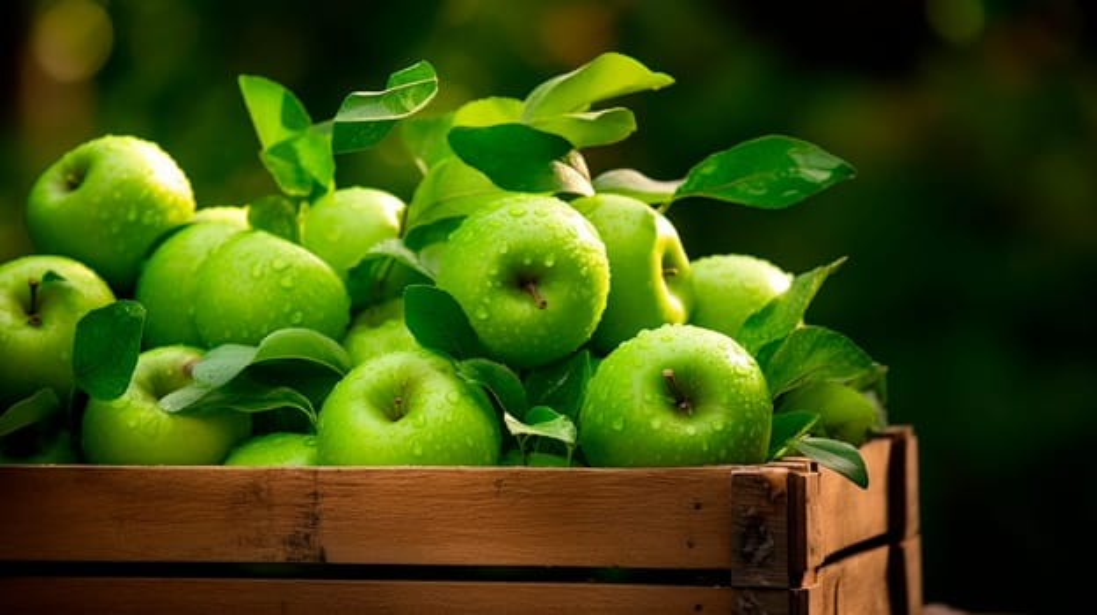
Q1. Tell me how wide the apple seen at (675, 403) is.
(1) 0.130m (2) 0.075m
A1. (2)

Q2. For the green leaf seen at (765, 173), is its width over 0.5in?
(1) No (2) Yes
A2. (2)

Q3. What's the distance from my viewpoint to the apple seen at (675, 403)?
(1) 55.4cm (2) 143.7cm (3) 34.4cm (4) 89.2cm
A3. (4)

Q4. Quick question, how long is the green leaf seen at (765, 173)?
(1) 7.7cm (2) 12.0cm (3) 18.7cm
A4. (1)

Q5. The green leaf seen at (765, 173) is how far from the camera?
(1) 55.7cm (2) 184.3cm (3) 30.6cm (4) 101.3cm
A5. (4)

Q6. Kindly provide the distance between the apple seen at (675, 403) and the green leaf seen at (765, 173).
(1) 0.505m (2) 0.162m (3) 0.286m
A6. (2)

